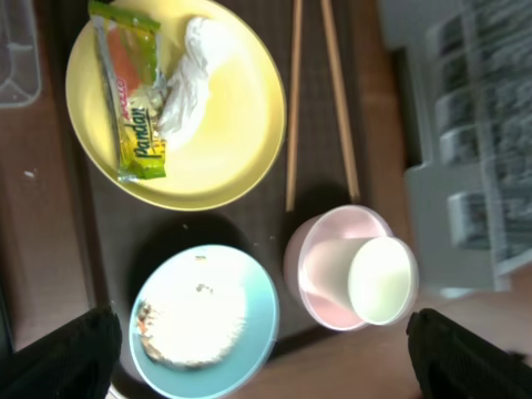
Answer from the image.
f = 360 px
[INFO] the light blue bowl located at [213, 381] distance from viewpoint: 30 centimeters
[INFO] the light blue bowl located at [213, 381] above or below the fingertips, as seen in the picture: below
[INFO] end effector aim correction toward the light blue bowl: 4 centimeters left, then 20 centimeters down
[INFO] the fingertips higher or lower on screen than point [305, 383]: higher
